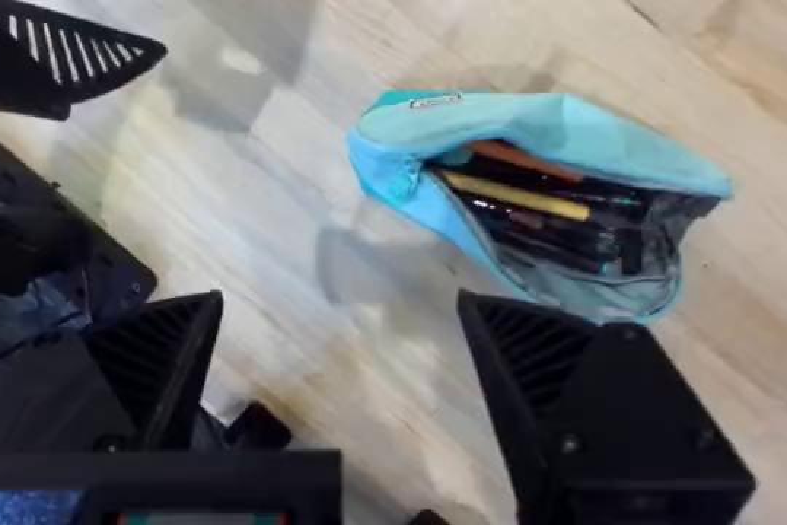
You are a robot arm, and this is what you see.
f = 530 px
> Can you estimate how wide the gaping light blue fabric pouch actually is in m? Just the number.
0.110
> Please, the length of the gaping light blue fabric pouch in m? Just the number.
0.215
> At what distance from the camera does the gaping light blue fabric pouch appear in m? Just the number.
0.320
